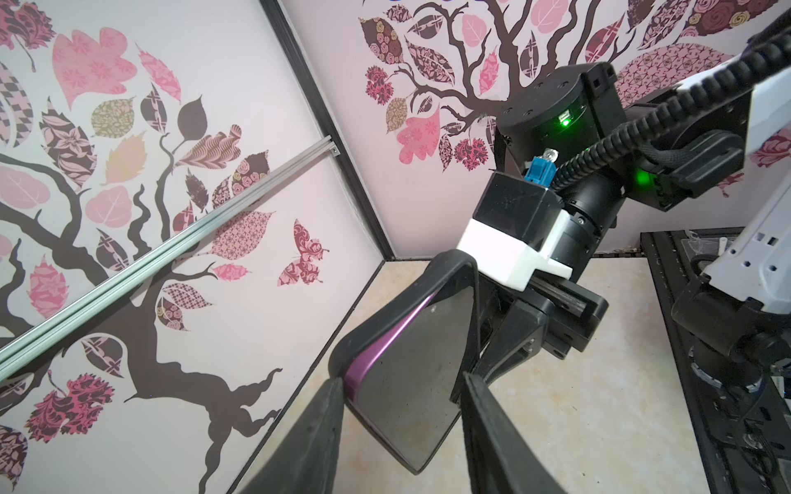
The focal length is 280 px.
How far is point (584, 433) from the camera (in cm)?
40.0
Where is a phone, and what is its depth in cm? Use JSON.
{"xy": [402, 361], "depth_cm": 10.7}
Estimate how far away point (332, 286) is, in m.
0.858
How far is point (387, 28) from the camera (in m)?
0.635
